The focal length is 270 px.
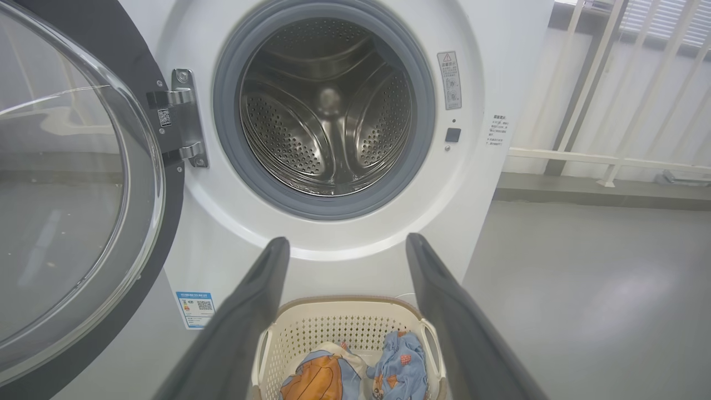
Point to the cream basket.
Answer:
[333,327]

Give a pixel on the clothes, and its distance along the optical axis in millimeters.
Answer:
(355,375), 496 millimeters

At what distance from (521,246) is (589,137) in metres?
0.932

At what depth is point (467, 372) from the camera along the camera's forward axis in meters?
0.058

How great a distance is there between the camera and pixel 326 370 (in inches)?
17.95

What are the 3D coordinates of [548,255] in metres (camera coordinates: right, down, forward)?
(0.726, 0.208, 1.001)

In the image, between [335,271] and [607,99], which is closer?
[335,271]

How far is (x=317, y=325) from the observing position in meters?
0.552

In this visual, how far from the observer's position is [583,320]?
72.2 centimetres

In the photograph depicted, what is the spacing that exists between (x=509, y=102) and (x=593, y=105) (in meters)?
1.436

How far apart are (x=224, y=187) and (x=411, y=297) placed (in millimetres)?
432

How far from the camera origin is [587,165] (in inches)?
63.57

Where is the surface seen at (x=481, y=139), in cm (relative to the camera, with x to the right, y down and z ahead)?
(20.3, -9.7, 44.5)

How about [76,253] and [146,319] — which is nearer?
[76,253]

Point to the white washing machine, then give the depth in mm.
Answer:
(222,233), 475 mm

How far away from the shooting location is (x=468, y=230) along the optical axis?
520mm

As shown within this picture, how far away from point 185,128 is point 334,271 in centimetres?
34.9

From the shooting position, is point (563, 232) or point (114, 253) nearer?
point (114, 253)

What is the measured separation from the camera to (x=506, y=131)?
17.44 inches

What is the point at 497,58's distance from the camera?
395mm
